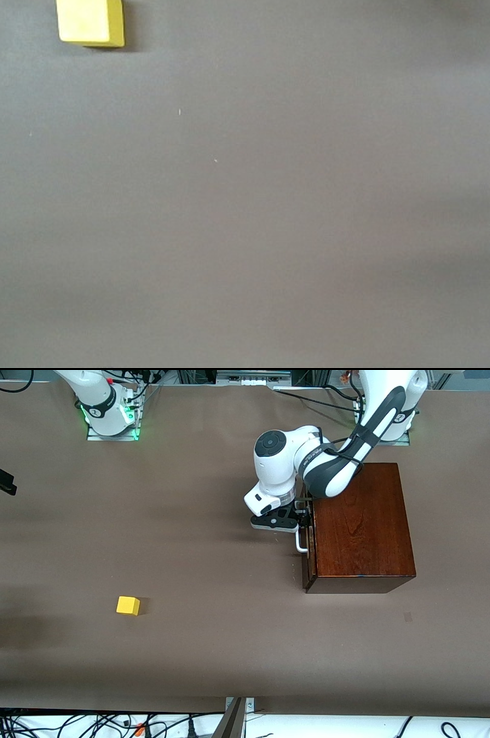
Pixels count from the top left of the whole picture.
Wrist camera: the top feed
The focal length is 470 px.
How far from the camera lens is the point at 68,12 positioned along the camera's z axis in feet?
1.588

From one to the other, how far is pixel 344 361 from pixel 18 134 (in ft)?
1.573

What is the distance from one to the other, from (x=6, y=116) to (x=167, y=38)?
0.672 ft

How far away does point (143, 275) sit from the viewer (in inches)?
22.90

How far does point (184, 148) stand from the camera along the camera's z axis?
54.9 centimetres

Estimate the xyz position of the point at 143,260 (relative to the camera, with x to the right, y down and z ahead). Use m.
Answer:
(-0.122, 0.094, 0.578)

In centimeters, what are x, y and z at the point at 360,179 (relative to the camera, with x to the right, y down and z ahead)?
(13.5, -0.5, 53.9)

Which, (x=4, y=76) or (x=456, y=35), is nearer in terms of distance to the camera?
(x=456, y=35)

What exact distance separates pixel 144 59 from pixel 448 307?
46.6cm

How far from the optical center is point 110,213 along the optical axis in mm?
570

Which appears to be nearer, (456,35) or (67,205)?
(456,35)

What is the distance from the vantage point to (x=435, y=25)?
502mm

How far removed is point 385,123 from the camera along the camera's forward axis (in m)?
0.525

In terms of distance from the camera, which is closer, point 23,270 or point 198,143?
point 198,143

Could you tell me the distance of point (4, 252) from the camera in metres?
0.590

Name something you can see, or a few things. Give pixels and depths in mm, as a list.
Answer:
- block (89, 17): 484 mm

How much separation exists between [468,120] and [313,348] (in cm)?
33.5

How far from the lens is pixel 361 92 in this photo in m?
0.521
